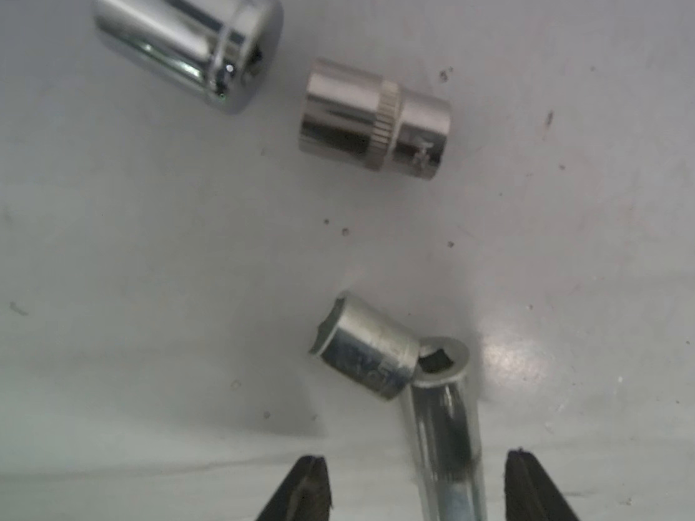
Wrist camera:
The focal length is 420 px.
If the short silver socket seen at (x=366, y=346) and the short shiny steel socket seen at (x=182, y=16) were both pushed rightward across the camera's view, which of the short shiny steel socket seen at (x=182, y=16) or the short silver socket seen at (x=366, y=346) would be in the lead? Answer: the short silver socket
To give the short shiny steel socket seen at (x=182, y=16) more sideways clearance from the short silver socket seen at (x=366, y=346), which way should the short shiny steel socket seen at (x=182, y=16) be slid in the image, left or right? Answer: left
